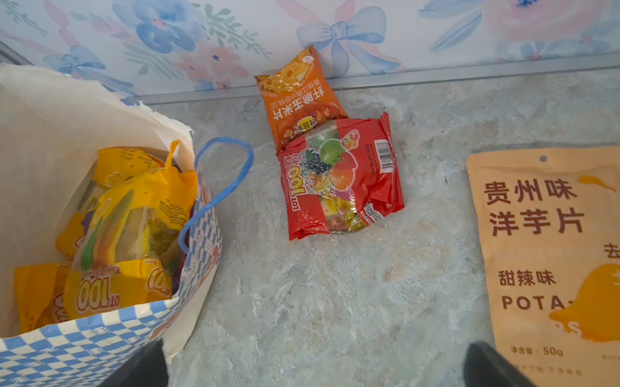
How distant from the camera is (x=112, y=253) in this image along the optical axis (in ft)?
1.033

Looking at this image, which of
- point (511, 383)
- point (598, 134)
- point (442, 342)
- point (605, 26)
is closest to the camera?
point (511, 383)

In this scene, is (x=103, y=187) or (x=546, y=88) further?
(x=103, y=187)

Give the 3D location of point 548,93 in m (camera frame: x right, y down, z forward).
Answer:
(0.339, -0.132, 0.422)

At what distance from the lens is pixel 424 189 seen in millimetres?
428

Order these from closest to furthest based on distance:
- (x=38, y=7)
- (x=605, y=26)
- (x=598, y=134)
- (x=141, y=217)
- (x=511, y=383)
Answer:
(x=511, y=383) → (x=141, y=217) → (x=598, y=134) → (x=605, y=26) → (x=38, y=7)

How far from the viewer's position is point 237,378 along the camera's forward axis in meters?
0.413

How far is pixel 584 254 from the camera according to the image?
315mm

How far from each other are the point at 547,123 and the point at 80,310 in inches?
23.53

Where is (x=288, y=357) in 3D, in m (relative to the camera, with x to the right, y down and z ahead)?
(-0.026, 0.196, 0.403)

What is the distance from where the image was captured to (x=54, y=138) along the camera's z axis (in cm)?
40.6

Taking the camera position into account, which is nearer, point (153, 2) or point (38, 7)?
point (153, 2)

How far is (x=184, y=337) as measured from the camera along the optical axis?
0.438 metres

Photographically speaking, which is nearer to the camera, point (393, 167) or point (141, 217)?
point (141, 217)

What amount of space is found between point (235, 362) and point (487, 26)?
0.569 meters

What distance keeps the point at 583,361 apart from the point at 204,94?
0.683m

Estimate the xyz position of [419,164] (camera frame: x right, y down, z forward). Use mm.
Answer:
(159, -40, 443)

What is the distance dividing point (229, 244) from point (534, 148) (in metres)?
0.454

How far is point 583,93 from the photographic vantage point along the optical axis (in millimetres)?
407

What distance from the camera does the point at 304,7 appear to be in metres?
0.455

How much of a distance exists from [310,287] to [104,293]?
234 millimetres

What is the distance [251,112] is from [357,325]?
0.389 metres

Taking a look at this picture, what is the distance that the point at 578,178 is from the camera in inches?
13.83
